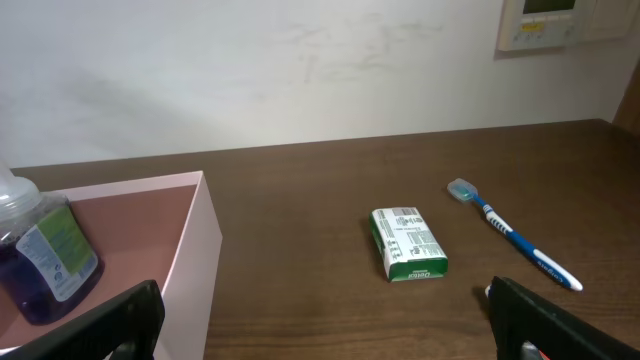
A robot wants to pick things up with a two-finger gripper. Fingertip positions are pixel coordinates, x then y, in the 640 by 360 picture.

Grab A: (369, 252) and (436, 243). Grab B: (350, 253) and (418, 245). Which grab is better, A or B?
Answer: A

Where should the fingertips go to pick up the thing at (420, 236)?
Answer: [[359, 240], [430, 226]]

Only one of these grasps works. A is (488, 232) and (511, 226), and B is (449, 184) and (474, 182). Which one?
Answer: A

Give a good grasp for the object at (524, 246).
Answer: [[473, 221], [503, 215]]

